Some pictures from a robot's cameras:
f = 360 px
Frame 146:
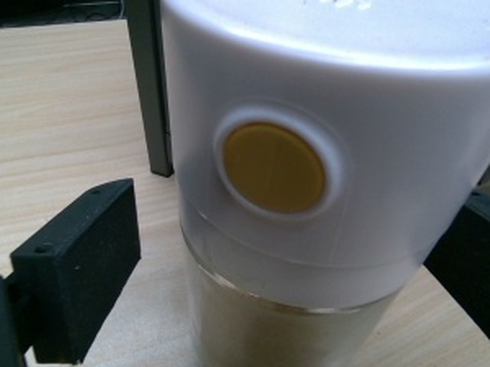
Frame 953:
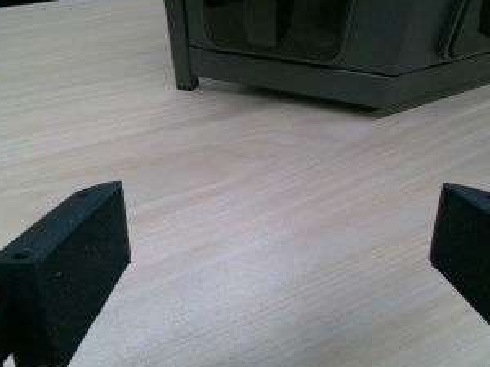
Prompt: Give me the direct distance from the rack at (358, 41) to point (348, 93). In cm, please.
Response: 2.9 cm

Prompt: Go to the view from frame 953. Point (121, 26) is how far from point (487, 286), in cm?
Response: 34.9 cm

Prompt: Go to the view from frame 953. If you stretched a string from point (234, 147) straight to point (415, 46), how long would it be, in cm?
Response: 10.4 cm

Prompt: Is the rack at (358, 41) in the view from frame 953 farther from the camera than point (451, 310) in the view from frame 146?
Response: yes

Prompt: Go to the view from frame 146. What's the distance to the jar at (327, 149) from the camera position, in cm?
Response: 4.1 cm

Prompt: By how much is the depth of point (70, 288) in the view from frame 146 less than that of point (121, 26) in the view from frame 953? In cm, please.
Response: 26.3 cm

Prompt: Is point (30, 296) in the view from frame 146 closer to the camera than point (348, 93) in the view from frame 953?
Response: yes

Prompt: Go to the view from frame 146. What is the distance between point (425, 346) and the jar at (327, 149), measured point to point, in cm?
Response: 13.1 cm

